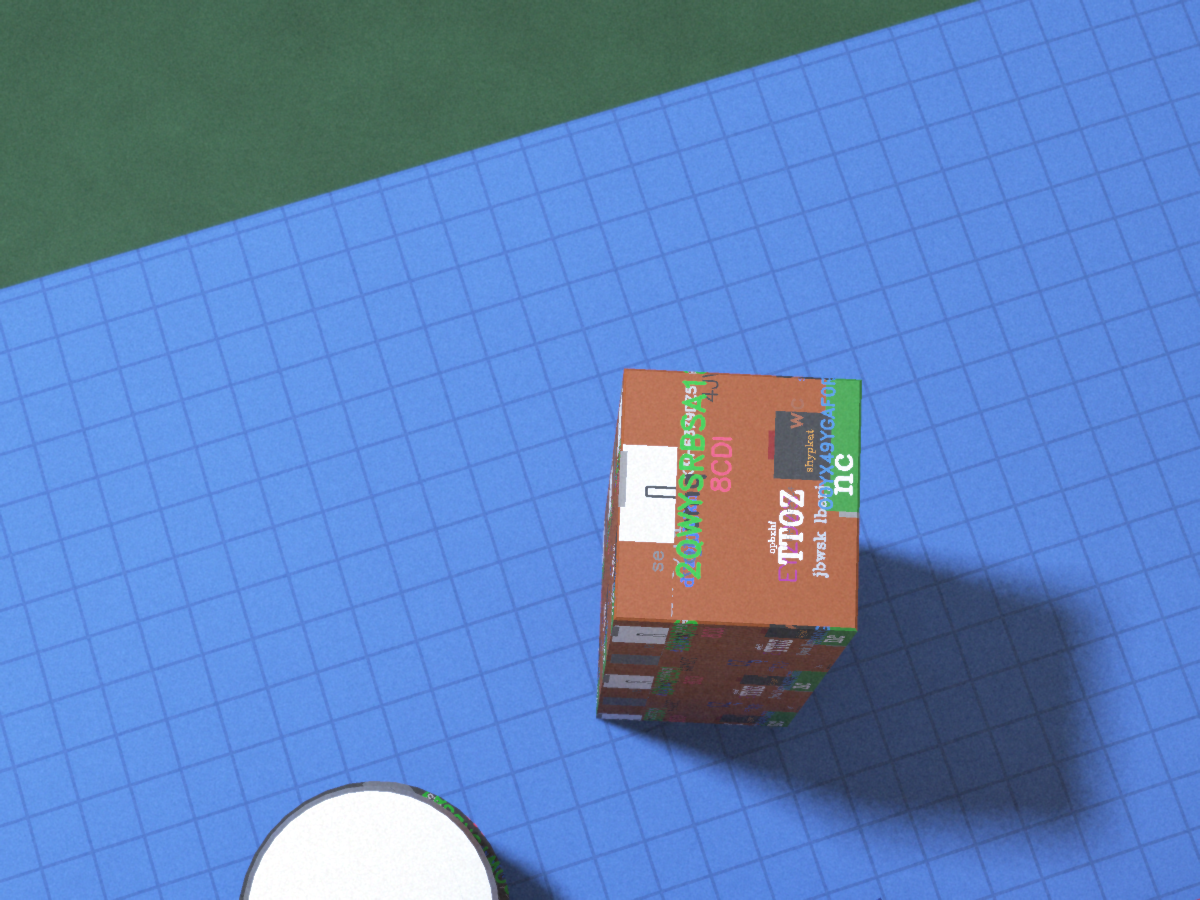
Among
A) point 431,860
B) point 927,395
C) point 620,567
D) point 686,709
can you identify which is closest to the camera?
point 620,567

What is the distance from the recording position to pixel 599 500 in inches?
37.15

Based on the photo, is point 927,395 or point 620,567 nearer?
point 620,567

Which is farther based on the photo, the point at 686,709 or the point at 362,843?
the point at 686,709

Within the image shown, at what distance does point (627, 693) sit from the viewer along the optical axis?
2.826ft

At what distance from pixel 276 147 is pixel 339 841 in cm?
110.6

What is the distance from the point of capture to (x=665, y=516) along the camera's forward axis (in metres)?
0.732

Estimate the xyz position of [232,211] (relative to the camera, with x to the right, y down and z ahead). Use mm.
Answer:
(-263, -171, 1845)

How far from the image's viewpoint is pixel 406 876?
81.4cm

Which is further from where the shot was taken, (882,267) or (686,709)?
(882,267)

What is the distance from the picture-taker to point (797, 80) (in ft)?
3.230

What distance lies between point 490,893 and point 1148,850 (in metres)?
0.253

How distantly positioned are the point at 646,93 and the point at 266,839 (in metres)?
1.118

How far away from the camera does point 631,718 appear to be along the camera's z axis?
92.0 centimetres

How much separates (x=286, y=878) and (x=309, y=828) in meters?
0.017

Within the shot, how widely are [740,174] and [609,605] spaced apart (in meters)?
0.248

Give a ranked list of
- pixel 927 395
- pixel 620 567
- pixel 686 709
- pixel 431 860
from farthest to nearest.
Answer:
1. pixel 927 395
2. pixel 686 709
3. pixel 431 860
4. pixel 620 567

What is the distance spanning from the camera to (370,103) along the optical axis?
1867 mm

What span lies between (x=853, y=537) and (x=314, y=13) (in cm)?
123.4

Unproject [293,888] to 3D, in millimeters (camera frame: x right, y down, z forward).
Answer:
(-97, 138, 813)

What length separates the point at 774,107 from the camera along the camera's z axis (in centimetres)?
98.2

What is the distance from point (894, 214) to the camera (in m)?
0.973

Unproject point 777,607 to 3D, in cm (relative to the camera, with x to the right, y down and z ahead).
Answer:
(5.0, 4.4, 72.6)
